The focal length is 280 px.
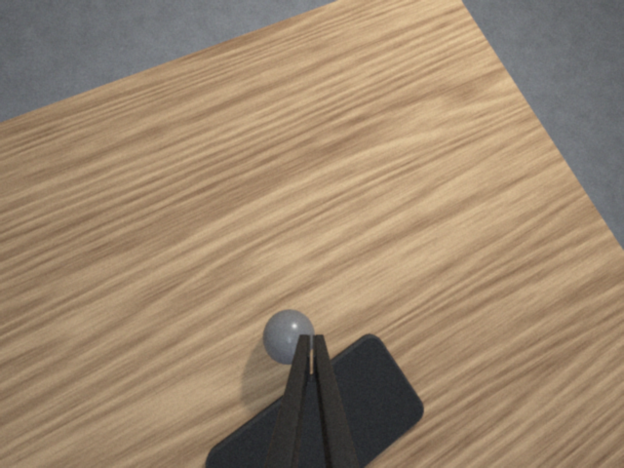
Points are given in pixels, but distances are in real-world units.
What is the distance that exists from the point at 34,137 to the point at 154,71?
106 mm

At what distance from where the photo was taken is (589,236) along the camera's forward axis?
0.253 metres

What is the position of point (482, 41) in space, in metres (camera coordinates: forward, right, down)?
(0.277, 0.167, -0.189)

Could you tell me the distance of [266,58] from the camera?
25.1cm

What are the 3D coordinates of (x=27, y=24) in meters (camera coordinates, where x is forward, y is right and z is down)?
(0.988, -0.997, -0.734)

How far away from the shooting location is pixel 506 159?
0.846 feet

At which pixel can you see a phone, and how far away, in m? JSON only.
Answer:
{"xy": [366, 404], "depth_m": 0.204}

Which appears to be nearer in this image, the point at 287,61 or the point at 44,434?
the point at 44,434

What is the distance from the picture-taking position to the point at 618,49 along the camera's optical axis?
4.040ft

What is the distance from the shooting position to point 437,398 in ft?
0.714

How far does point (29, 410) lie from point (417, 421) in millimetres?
269

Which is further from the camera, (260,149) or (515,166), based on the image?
(515,166)

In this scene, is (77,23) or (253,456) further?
(77,23)

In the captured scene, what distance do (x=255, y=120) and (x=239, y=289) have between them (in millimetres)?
142

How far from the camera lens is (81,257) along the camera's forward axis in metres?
0.209

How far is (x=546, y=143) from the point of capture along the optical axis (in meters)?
0.265

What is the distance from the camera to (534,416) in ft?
0.730

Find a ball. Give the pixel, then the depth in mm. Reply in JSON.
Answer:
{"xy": [285, 334], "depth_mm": 180}

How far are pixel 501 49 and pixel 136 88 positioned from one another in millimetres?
1472
